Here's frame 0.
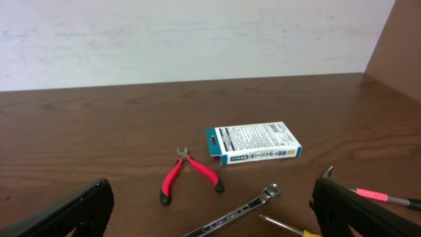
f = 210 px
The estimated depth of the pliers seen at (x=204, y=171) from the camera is 316 millimetres.
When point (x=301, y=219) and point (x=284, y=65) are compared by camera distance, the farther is point (x=284, y=65).
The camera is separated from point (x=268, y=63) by 595 millimetres.
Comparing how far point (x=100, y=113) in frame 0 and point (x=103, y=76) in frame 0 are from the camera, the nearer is point (x=100, y=113) in frame 0.
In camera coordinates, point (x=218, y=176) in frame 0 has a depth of 311 millimetres.
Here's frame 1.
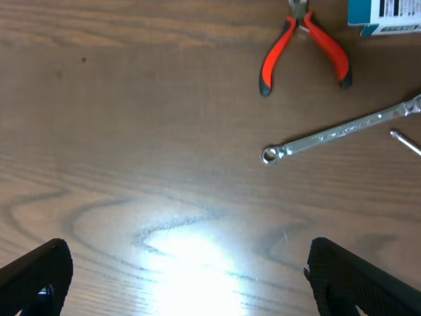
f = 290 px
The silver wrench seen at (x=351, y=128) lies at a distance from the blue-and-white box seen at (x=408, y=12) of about 107 millimetres.
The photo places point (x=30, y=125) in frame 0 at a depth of 432 millimetres.
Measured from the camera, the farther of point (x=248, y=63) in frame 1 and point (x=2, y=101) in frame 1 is point (x=2, y=101) in frame 1.
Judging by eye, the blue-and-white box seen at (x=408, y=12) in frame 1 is 261 millimetres from the camera.
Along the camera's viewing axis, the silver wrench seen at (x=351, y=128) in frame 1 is 288 millimetres out.
